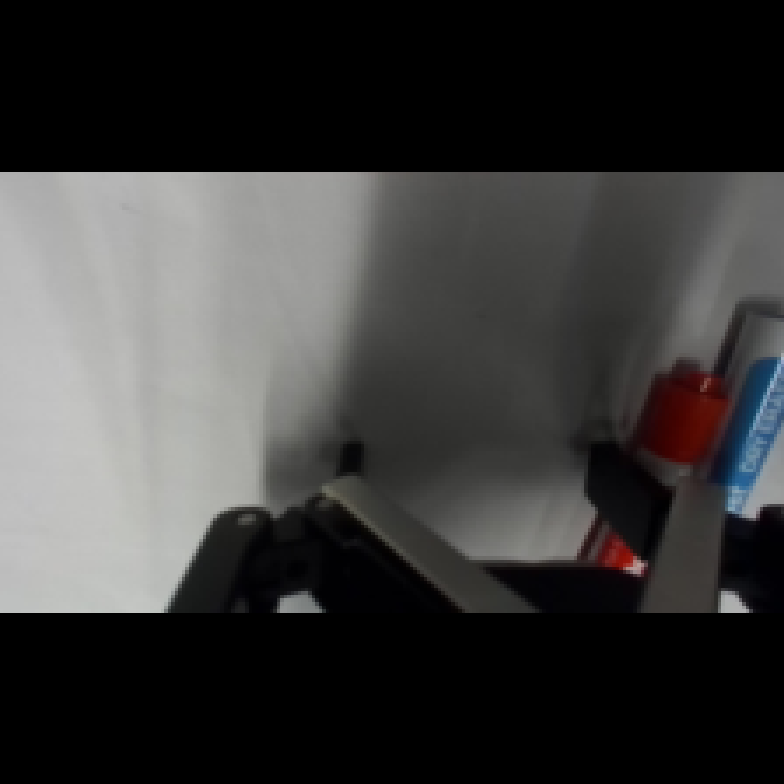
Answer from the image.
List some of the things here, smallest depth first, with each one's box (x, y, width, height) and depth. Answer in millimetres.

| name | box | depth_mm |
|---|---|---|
| red marker | [581, 371, 147, 203] | 125 |
| blue and white marker | [710, 312, 74, 202] | 127 |

